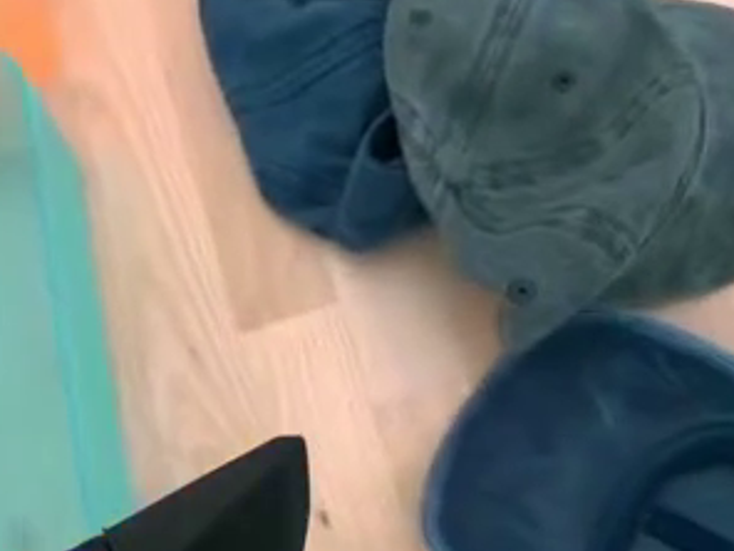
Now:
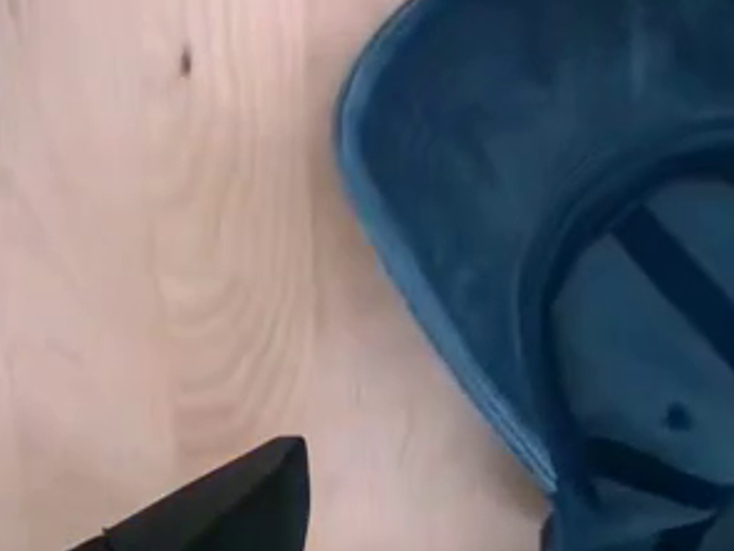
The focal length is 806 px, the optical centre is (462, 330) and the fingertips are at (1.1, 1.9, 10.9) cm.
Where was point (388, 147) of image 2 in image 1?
[461, 528]
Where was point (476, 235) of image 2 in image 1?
out of view
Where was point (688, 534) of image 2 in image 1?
out of view
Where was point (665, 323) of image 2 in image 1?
out of view
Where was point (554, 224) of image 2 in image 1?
[595, 540]
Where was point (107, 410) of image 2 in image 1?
out of view
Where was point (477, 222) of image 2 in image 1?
out of view
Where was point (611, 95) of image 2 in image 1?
[598, 441]
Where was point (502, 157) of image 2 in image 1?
[540, 506]
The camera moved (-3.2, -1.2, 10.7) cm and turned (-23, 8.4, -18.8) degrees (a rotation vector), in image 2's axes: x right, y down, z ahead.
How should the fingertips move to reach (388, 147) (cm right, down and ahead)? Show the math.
Same point in image 1: (461, 528)
Lens distortion: small
Corrected for the turn = (461, 528) rotated by (23, -8.4, 18.8) degrees = (333, 175)
Parallax in x = 333 - 388 = -55 px
Pixels from centre = 333 - 462 = -129 px
Depth = (focal length · move right - pixels from centre · move ahead) / parallax = (806 · (-3.2) - (-129) · 10.7) / (-55) = (-2579.2 - (-1380.3)) / (-55) = -1198.9 / (-55) = 21.8 cm
Right of the camera = (x - centre x) · depth / focal length = (388 - 462) · 21.8 / 806 = -2.0 cm
Down from the camera = (y - centre y) · depth / focal length = (147 - 330) · 21.8 / 806 = -4.9 cm
Offset = (right, down, depth) - fingertips = (-2.0, -4.9, 21.8) - (1.1, 1.9, 10.9) = (-3.1, -6.8, 10.9) cm
Between the fingers? no
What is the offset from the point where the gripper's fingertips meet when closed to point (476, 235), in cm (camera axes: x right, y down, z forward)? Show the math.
Same point in image 1: out of view, so can't triangulate
Depth ≈ 23.8 cm
Right of the camera = (x - centre x) · depth / focal length = (476 - 462) · 23.8 / 806 = 0.4 cm
Down from the camera = (y - centre y) · depth / focal length = (235 - 330) · 23.8 / 806 = -2.8 cm
Offset = (right, down, depth) - fingertips = (0.4, -2.8, 23.8) - (1.1, 1.9, 10.9) = (-0.7, -4.7, 12.9) cm
Between the fingers? no
